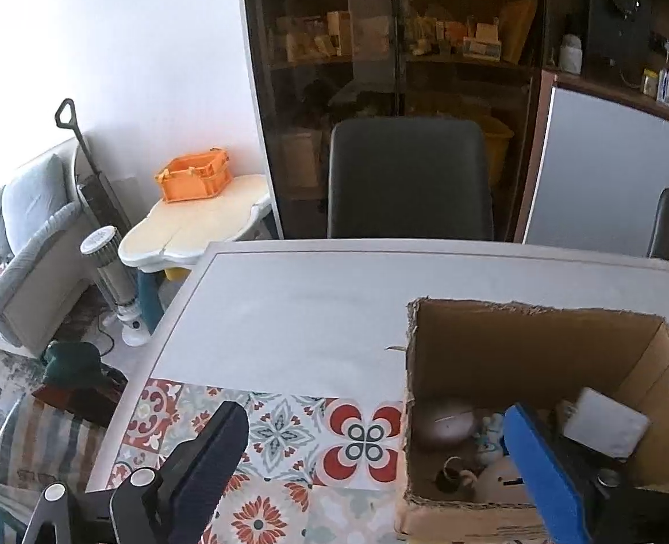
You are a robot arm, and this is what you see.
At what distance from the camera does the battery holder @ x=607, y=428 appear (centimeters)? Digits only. 21.3
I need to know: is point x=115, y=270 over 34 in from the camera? yep
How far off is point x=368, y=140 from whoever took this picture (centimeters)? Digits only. 78.9
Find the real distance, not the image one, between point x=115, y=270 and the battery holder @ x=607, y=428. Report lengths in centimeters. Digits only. 159.4
